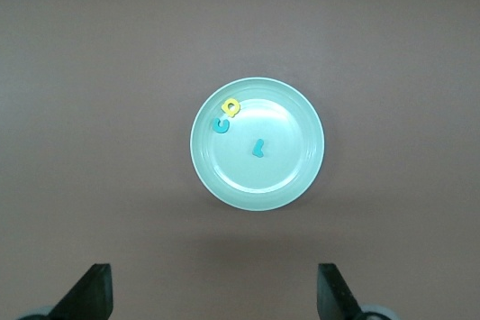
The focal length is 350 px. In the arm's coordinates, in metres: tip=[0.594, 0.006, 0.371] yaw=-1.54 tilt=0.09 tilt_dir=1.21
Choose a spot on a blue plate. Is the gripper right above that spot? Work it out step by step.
Blue plate: at (258, 164)
Where the gripper would land: (253, 166)
Offset right in the picture ≈ 0.008 m
Offset up in the picture ≈ 0.003 m
Picture right, in the arm's axes = (cos(yaw), sin(yaw)) = (cos(-1.54), sin(-1.54)) = (0.031, -1.000)
Picture up, in the arm's axes = (-sin(yaw), cos(yaw)) = (1.000, 0.031)
Move = offset right × picture right + offset up × picture up = 0.008 × (0.031, -1.000) + 0.003 × (1.000, 0.031) = (0.003, -0.008) m
Target = tip + move = (0.594, 0.006) + (0.003, -0.008) = (0.597, -0.002) m
Length of the move = √(0.003² + (-0.008)²) = 0.009 m
Lined up (within 0.02 m)? 0.009 < 0.02, so yes
